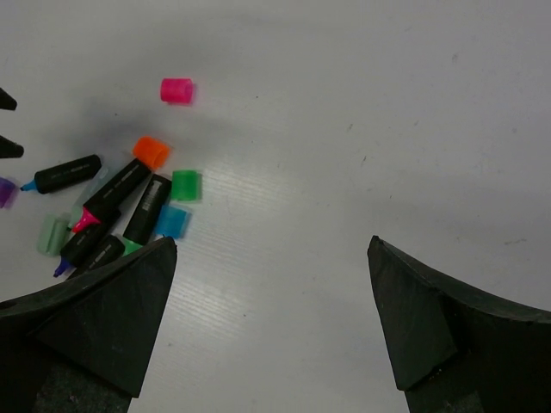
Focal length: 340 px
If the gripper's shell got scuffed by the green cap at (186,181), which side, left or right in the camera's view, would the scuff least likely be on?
right
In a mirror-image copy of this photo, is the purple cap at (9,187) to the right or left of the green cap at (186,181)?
right
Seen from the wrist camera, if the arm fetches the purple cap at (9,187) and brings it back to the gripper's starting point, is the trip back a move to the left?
no
